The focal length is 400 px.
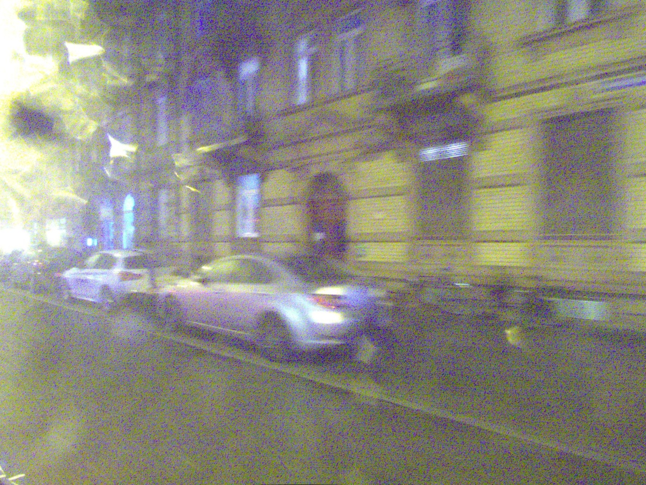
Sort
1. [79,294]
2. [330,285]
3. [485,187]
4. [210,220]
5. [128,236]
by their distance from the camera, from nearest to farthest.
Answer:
[330,285]
[485,187]
[79,294]
[210,220]
[128,236]

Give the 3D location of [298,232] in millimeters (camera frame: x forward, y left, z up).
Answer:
(11486, 701, 285)

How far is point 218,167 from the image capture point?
13184mm

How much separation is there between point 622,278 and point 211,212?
11.5 meters

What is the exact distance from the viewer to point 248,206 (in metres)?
13.9

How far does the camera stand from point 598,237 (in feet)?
23.5

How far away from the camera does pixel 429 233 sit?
9196mm

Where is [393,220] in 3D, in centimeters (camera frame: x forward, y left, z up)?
(960, -166, 49)

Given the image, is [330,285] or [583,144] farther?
[583,144]

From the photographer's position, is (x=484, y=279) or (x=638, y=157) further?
(x=484, y=279)

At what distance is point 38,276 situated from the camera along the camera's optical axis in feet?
40.8

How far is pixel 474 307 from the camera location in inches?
319

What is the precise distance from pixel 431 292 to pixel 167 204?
1132 cm

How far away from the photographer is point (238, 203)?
13.4 meters

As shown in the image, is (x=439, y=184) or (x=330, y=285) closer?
(x=330, y=285)

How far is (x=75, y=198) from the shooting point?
21963mm

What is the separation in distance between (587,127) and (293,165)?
6.88 m

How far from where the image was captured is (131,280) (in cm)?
876

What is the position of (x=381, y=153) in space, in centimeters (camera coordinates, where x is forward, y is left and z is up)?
(979, -140, 208)

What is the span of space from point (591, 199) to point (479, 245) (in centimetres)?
203

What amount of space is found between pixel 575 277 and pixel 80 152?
76.8 ft

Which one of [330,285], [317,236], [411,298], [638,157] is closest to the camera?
[330,285]

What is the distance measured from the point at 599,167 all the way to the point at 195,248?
40.0 feet
